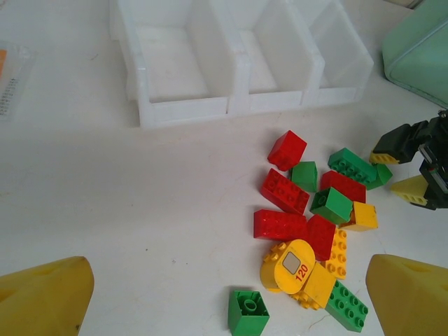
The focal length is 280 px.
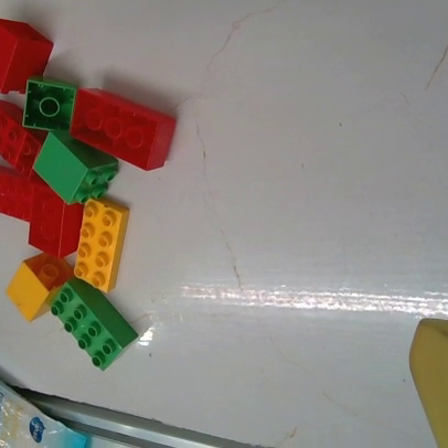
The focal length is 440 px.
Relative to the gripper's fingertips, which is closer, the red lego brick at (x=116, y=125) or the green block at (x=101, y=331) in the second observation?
the red lego brick
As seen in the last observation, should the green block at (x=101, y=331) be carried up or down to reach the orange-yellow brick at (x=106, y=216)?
up
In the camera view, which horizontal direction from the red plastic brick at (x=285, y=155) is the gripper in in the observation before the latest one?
left
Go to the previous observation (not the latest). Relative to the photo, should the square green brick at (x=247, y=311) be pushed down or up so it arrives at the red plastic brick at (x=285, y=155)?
up
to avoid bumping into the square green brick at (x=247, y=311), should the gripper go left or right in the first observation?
left
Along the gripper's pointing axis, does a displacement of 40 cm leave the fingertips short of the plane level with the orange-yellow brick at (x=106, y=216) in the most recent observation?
no
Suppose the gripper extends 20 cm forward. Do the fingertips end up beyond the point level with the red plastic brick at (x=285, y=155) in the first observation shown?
no
